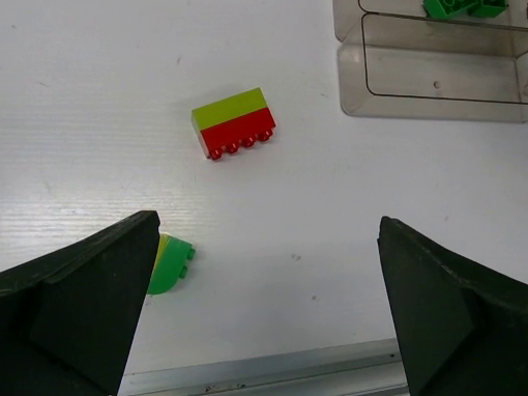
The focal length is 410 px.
If the yellow-green brick at [246, 102] slides right in the image, does the sideways gap between it and the green brick at [451, 0] get smaller?
=> yes
From the camera's perspective, if the gripper moves sideways to knock the green brick at [451, 0] aside, is the gripper side farthest from the green brick at [451, 0] its left or right?
=> left
Viewed upside down, would the yellow-green brick at [246, 102] look higher in the photo than the green brick at [451, 0]?
=> yes
